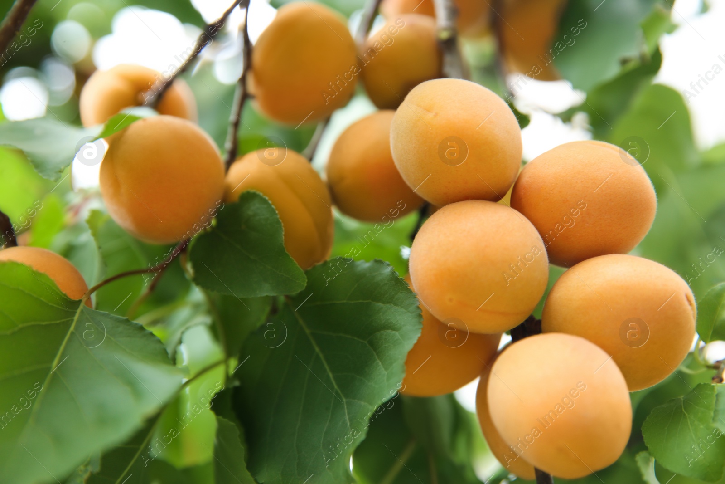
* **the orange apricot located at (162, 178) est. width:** 4.5 cm.
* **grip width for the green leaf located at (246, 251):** 3.8 cm.
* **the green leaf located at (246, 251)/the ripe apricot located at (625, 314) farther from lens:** The green leaf.
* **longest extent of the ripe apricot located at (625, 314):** 4.4 cm.
